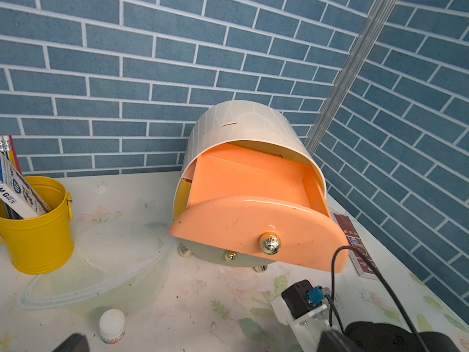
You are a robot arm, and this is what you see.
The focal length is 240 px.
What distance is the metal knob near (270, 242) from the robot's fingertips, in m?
approximately 0.180 meters
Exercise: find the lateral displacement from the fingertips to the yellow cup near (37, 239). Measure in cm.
23.8 centimeters left
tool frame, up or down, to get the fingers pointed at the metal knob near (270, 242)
down
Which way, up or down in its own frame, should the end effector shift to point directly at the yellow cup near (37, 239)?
down
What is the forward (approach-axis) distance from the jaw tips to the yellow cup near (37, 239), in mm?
approximately 224 millimeters
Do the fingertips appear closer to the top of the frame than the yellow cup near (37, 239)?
no
